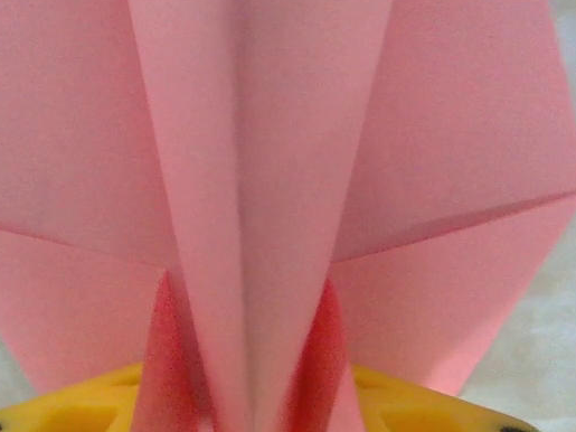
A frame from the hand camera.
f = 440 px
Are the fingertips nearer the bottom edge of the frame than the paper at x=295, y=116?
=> Yes.
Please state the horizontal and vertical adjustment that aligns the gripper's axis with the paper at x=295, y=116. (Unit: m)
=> Go 0.008 meters to the right and 0.053 meters up.
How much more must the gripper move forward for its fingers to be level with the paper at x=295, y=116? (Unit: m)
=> 0.012 meters from the fingertips.
